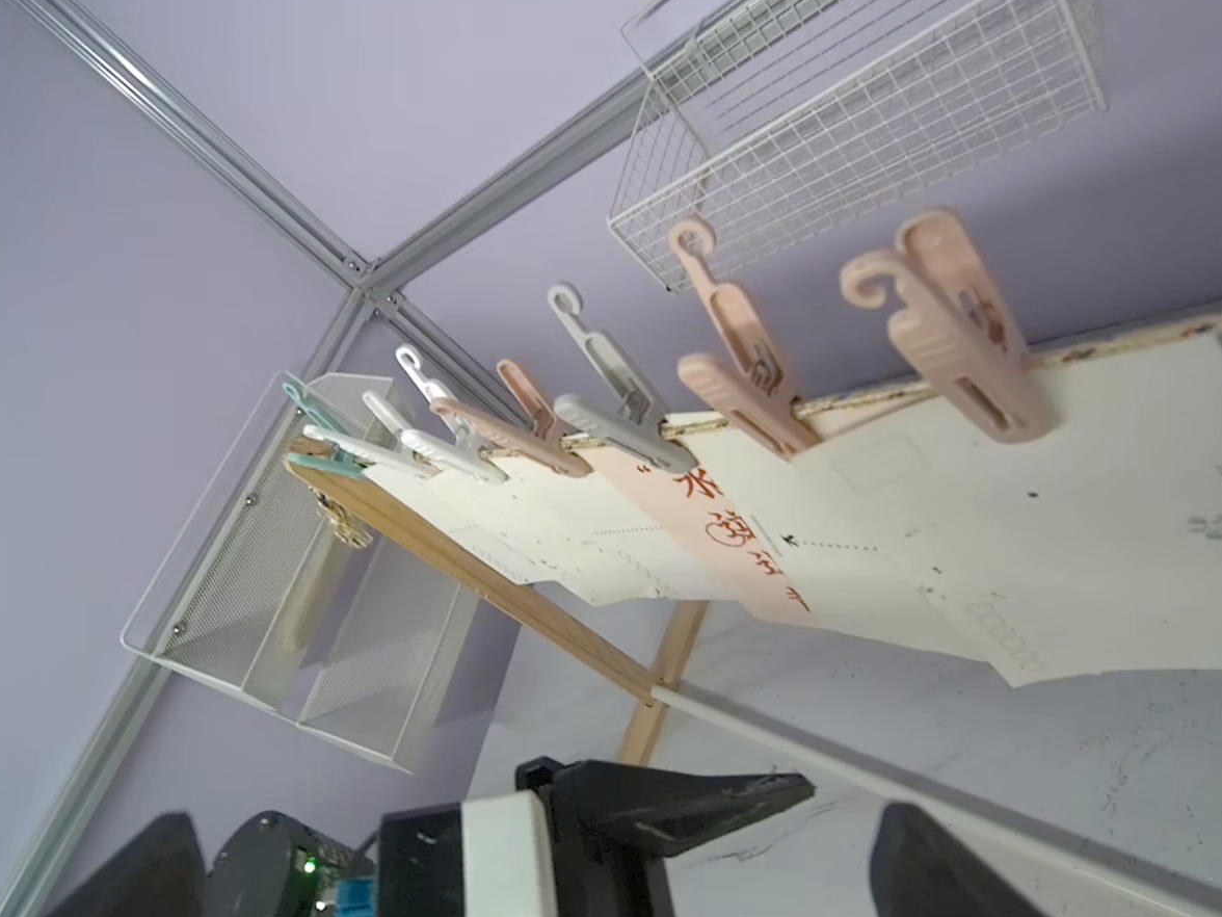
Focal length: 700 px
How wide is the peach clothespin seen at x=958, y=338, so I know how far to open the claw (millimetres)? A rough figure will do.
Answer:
24 millimetres
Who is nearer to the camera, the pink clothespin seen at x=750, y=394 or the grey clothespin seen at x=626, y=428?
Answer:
the pink clothespin
